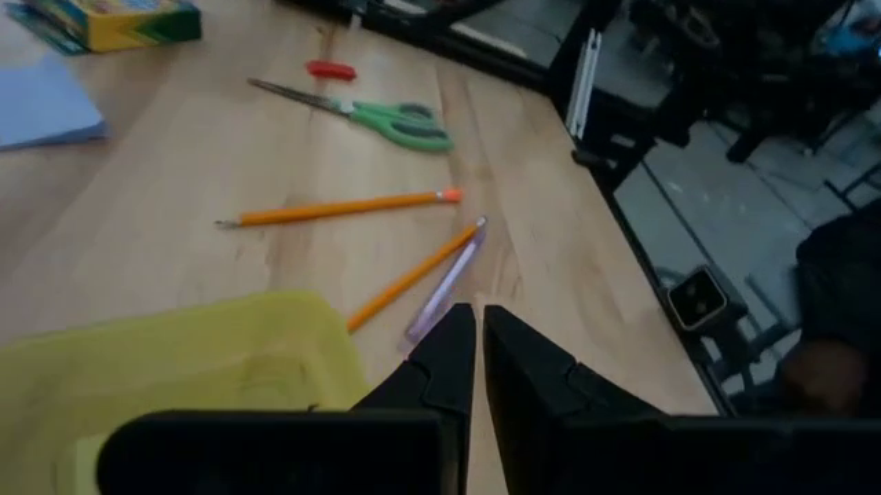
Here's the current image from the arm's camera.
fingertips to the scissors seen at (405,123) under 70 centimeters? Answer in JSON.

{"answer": true}

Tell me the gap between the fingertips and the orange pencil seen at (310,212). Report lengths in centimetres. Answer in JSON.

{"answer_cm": 22.6}

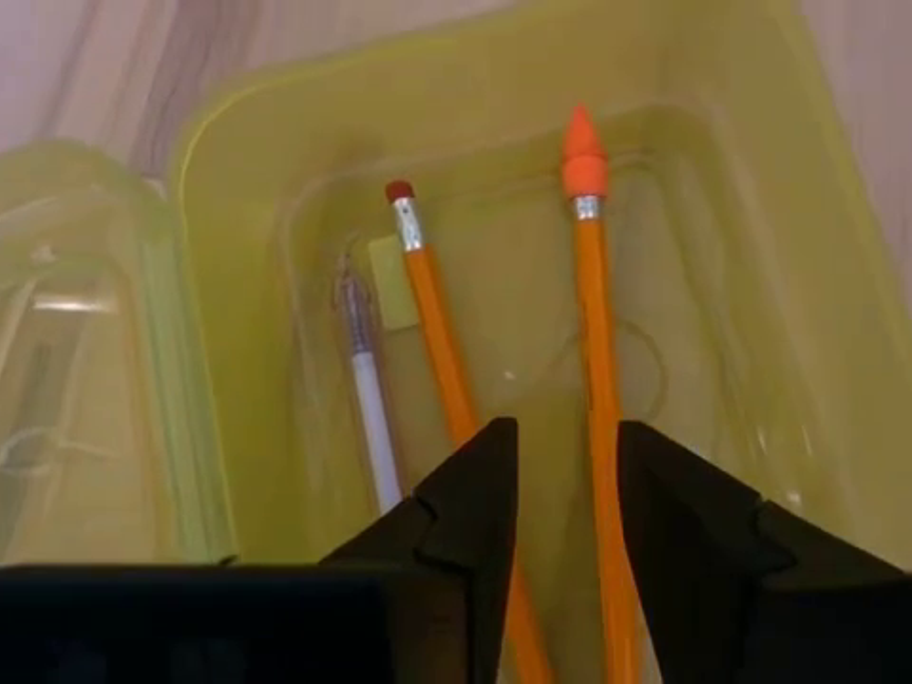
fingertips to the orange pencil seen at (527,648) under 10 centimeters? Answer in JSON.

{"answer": true}

